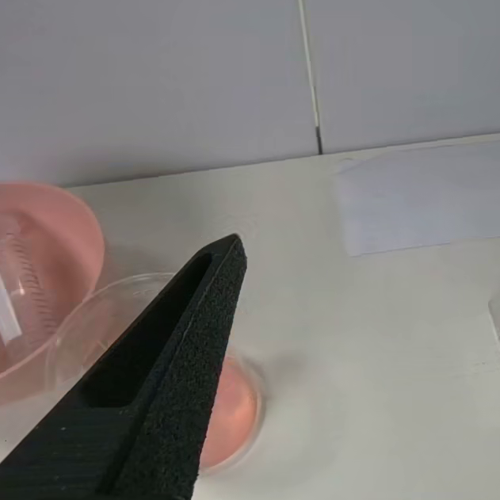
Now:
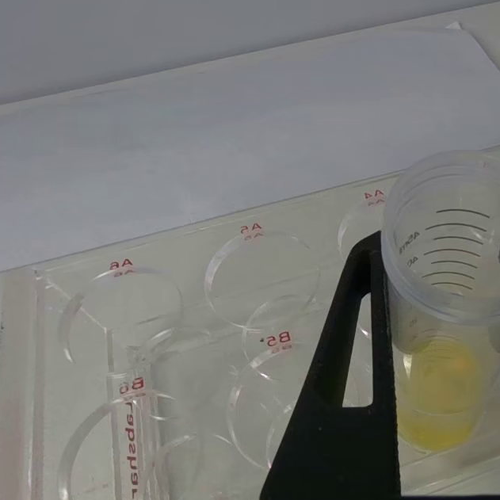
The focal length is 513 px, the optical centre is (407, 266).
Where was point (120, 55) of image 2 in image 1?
[444, 128]
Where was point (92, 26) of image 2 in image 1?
[440, 113]
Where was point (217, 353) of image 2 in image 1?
out of view
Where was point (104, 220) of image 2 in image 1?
[454, 228]
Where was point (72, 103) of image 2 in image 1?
[417, 154]
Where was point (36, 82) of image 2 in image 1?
[395, 139]
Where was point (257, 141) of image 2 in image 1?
out of view
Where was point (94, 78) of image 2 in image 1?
[424, 139]
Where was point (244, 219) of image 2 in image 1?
out of view
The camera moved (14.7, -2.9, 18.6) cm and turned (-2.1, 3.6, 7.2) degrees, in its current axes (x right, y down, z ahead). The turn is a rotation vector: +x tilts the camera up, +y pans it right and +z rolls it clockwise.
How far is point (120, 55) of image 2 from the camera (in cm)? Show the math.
Match in image 1: (444, 128)
Lens distortion: small
Without the rotation = (444, 128) rotated by (2.1, -3.6, -7.2) degrees = (393, 106)
Parallax in x = 393 - 120 = 273 px
Pixels from centre = 393 - 407 = -14 px
Depth = (focal length * move right - pixels from centre * move ahead) / parallax = (513 * 14.7 - (-14) * 18.6) / 273 = (7541.1 - (-260.4)) / 273 = 7801.5 / 273 = 28.6 cm
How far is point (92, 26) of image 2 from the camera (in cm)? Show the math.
Match in image 1: (440, 113)
Lens distortion: small
Without the rotation = (440, 113) rotated by (2.1, -3.6, -7.2) degrees = (387, 92)
Parallax in x = 387 - 92 = 295 px
Pixels from centre = 387 - 407 = -20 px
Depth = (focal length * move right - pixels from centre * move ahead) / parallax = (513 * 14.7 - (-20) * 18.6) / 295 = (7541.1 - (-372)) / 295 = 7913.1 / 295 = 26.8 cm
